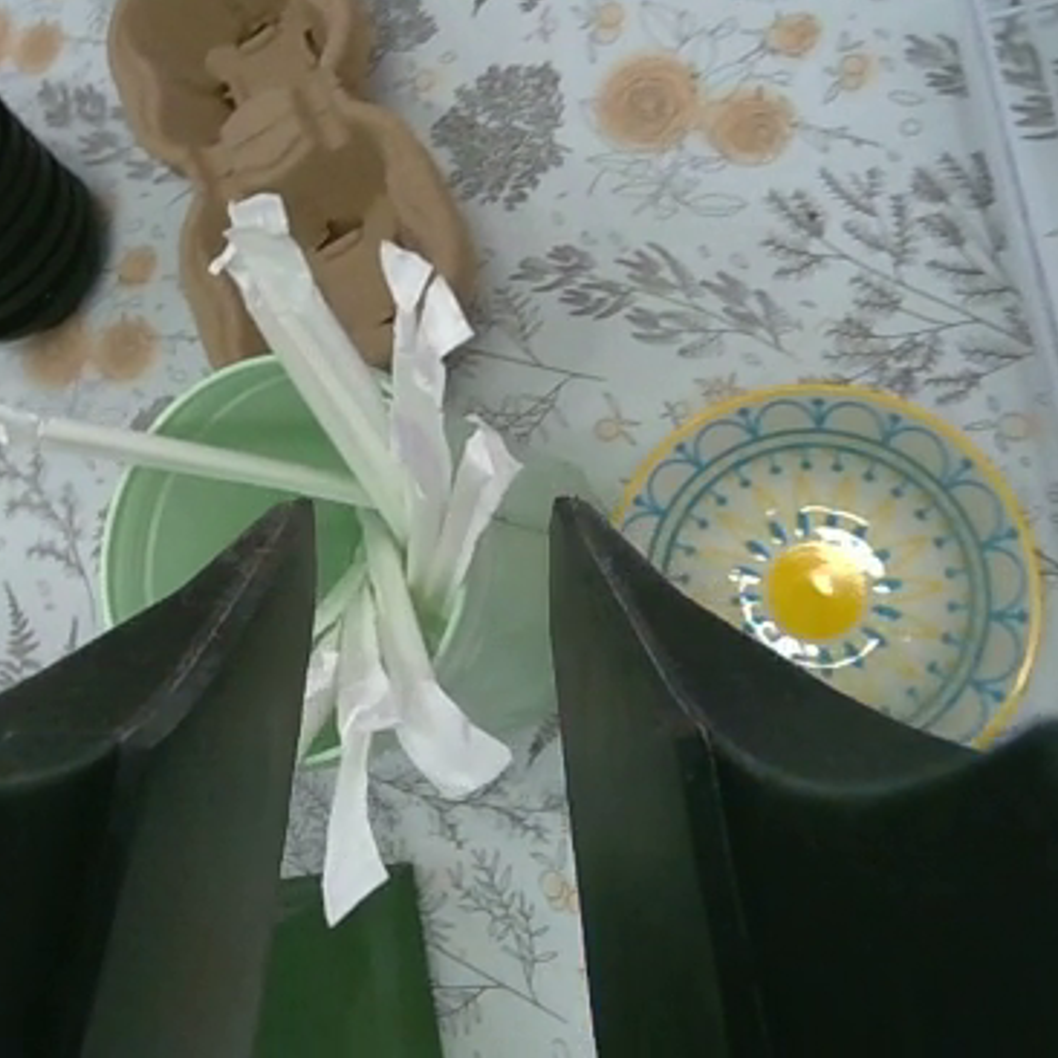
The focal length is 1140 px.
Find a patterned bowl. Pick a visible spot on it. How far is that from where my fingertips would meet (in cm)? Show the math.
Where the fingertips would meet: pixel (429, 526), depth ~ 14.9 cm
Patterned bowl: pixel (828, 518), depth ~ 37.1 cm
Ahead = object depth - fingertip depth = 37.1 - 14.9 = 22.2 cm
Right of the fingertips ~ 12.8 cm
Down from the fingertips ~ 2.6 cm
Straight-line distance = sqrt(ahead**2 + right**2 + down**2) = sqrt(22.2**2 + 12.8**2 + 2.6**2) = 25.8 cm
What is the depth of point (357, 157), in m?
0.431
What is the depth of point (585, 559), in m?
0.119
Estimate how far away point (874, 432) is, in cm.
34.1
